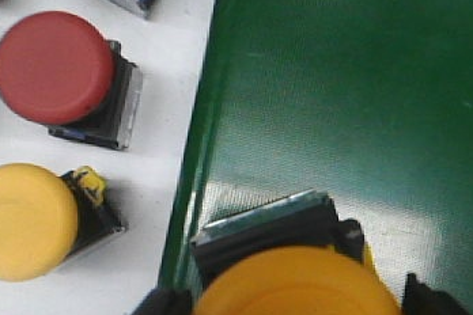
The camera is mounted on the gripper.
**Find the true width of the red button @ 52,61. Use centimeters.**
About 3.7 centimetres

**What's the camera depth reading for the red button @ 52,61, in centimeters?**
About 22.0 centimetres

